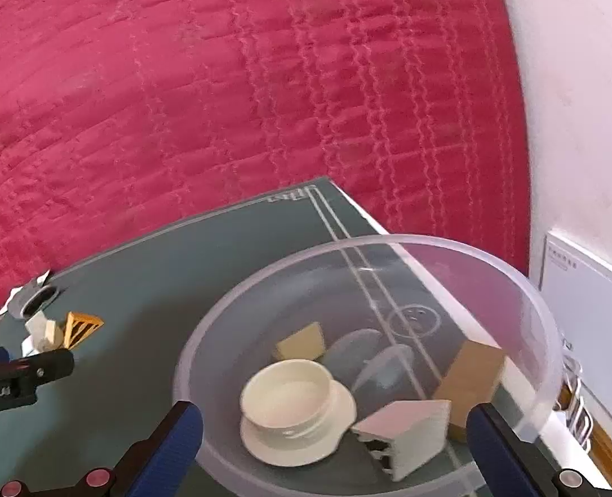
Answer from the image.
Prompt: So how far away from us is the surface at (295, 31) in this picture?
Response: 57.0 centimetres

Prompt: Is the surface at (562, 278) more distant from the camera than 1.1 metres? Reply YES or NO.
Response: NO

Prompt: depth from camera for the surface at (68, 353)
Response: 18.8 centimetres

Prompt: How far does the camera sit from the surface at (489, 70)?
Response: 62.4 centimetres

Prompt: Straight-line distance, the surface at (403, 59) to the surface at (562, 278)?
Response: 63.2 centimetres

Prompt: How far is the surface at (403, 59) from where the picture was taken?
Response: 60.6 centimetres

